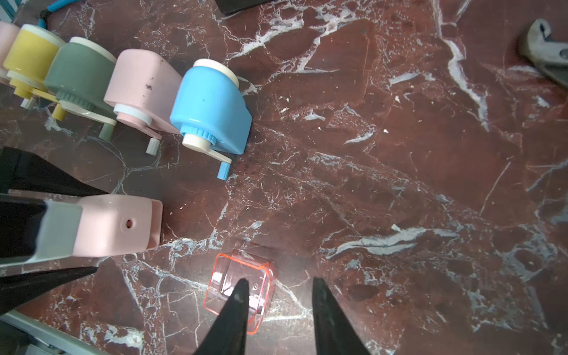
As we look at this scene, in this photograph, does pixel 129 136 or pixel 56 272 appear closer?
pixel 56 272

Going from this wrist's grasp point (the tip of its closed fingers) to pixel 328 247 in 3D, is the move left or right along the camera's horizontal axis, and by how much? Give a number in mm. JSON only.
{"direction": "right", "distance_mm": 52}

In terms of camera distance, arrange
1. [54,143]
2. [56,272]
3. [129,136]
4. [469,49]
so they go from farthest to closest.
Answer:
[54,143] → [129,136] → [469,49] → [56,272]

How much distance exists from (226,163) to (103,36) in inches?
13.83

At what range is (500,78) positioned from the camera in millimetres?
219

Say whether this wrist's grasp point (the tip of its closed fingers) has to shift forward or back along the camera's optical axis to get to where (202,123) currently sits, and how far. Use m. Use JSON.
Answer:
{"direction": "forward", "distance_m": 0.089}

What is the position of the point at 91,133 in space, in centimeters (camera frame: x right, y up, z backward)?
(-29.3, 5.9, -31.1)

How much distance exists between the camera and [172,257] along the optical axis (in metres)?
0.24

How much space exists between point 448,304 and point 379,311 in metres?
0.06

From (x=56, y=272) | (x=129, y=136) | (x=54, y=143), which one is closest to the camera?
(x=56, y=272)

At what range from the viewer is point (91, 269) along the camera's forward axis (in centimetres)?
19.8

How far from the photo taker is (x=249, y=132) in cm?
26.1

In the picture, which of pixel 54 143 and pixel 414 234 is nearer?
pixel 414 234

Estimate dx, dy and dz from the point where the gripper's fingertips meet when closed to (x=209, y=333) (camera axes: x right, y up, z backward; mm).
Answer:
(-23, 3, 31)

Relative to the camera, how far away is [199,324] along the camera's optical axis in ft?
0.73

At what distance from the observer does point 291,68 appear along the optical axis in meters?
0.27

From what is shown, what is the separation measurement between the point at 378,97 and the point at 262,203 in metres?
0.18

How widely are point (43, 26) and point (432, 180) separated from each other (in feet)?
2.27

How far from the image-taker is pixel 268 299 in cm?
21.5

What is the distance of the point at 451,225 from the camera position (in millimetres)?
199

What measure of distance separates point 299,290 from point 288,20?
0.33 metres

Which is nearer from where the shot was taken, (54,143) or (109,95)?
(109,95)

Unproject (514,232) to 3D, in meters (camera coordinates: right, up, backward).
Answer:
(0.224, -0.051, -0.189)

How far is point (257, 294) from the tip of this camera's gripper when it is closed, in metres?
0.14

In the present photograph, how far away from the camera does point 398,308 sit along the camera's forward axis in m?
0.19

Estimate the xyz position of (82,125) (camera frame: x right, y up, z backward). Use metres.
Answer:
(-0.315, 0.073, -0.318)

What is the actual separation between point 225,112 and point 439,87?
9.57 inches
